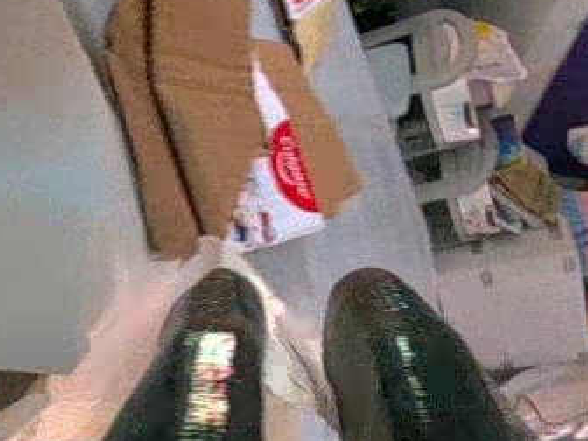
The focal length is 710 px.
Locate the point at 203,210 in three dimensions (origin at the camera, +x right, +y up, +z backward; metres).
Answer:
(-0.023, 0.002, -0.178)

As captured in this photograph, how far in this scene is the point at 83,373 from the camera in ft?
0.353

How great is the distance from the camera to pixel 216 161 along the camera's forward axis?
188 millimetres

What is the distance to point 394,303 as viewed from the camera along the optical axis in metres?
0.089

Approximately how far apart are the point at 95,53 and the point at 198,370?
103 millimetres

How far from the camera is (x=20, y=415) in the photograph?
0.316ft

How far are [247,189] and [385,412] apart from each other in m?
0.151

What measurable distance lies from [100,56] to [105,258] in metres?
0.065

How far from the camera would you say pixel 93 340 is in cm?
11.1

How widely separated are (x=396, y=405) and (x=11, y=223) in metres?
0.056

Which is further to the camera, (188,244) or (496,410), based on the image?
(188,244)

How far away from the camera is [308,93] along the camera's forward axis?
0.281 metres

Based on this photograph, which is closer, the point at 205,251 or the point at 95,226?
the point at 95,226

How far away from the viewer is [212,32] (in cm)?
20.5

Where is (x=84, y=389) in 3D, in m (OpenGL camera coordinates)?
(-0.032, -0.026, -0.107)

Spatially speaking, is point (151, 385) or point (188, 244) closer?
point (151, 385)

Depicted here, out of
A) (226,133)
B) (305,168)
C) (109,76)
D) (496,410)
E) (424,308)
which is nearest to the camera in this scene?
(496,410)

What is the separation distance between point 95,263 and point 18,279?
0.013m

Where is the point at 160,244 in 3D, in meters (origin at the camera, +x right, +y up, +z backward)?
(-0.029, -0.005, -0.153)

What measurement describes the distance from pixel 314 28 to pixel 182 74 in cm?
18.3

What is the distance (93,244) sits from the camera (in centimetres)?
10.4

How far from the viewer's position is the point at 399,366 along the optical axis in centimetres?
7.5

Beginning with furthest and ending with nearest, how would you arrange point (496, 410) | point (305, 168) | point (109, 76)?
1. point (305, 168)
2. point (109, 76)
3. point (496, 410)
